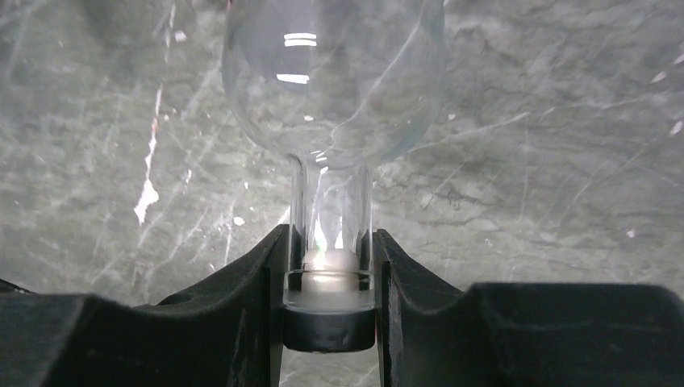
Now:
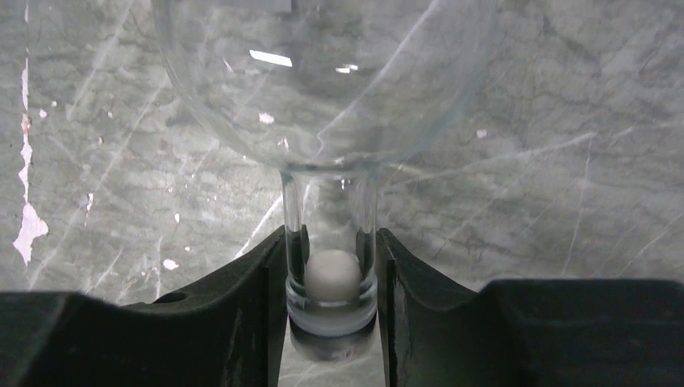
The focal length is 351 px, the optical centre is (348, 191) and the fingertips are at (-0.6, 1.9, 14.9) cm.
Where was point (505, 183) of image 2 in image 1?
[471, 150]
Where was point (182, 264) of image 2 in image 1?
[247, 221]
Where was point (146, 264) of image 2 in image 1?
[222, 222]
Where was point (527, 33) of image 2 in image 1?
[474, 50]
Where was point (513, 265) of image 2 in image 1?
[483, 212]
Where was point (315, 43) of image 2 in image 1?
[338, 65]
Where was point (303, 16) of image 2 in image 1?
[331, 50]
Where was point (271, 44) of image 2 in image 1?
[297, 68]
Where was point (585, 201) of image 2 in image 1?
[529, 161]
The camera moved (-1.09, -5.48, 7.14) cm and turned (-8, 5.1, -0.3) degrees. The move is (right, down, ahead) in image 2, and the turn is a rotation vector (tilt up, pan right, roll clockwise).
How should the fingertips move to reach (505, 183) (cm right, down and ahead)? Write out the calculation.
In image 1: (471, 150)
Lens distortion: small
Corrected for the turn = (471, 150) rotated by (8, -5.1, 0.3) degrees = (440, 102)
Parallax in y = 102 - 183 = -81 px
Pixels from centre = 102 - 191 = -89 px
Depth = (focal length * move down - pixels from centre * move ahead) / parallax = (351 * (-5.48) - (-89) * 7.14) / (-81) = (-1923.48 - (-635.46)) / (-81) = -1288.02 / (-81) = 15.9 cm
Right of the camera = (x - centre x) * depth / focal length = (505 - 348) * 15.9 / 351 = 7.1 cm
Down from the camera = (y - centre y) * depth / focal length = (183 - 191) * 15.9 / 351 = -0.4 cm
From the fingertips = (right, down, depth) - fingertips = (7.1, -0.4, 15.9) - (-0.6, 1.9, 14.9) = (7.7, -2.3, 1.0) cm
Is that point where the fingertips would close? no
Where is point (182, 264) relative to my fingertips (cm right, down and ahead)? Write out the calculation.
In image 1: (247, 221)
Lens distortion: small
Corrected for the turn = (247, 221) rotated by (8, -5.1, 0.3) degrees = (212, 171)
Parallax in y = 171 - 264 = -93 px
Pixels from centre = 171 - 191 = -20 px
Depth = (focal length * move down - pixels from centre * move ahead) / parallax = (351 * (-5.48) - (-20) * 7.14) / (-93) = (-1923.48 - (-142.8)) / (-93) = -1780.68 / (-93) = 19.1 cm
Right of the camera = (x - centre x) * depth / focal length = (182 - 348) * 19.1 / 351 = -9.0 cm
Down from the camera = (y - centre y) * depth / focal length = (264 - 191) * 19.1 / 351 = 4.0 cm
From the fingertips = (right, down, depth) - fingertips = (-9.0, 4.0, 19.1) - (-0.6, 1.9, 14.9) = (-8.4, 2.1, 4.2) cm
Is that point where the fingertips would close? no
